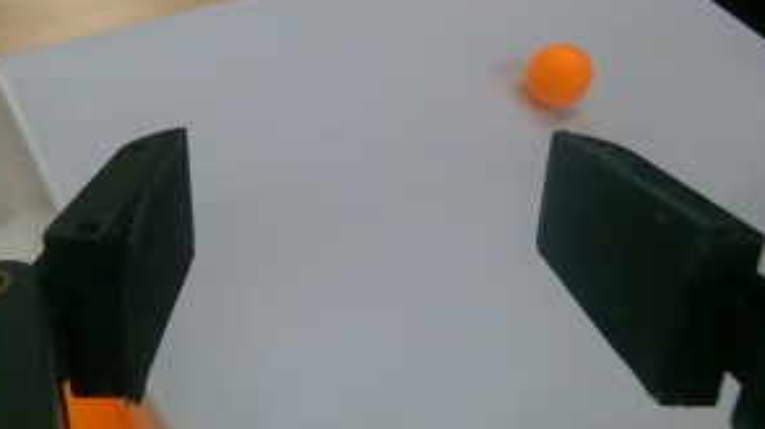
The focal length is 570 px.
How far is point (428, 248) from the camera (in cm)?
29.2
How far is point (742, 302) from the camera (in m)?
0.069
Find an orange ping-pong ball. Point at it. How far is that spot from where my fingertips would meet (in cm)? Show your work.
Where the fingertips would meet: pixel (360, 171), depth ≈ 11.2 cm
Orange ping-pong ball: pixel (560, 66), depth ≈ 35.4 cm
Forward = object depth − fingertip depth = 35.4 − 11.2 = 24.2 cm
Right of the fingertips ≈ 14.8 cm
Down from the fingertips ≈ -6.2 cm
Total distance = √(forward² + right² + down²) = √(24.2² + 14.8² + (-6.2)²) = 29.0 cm
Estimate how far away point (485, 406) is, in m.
0.248
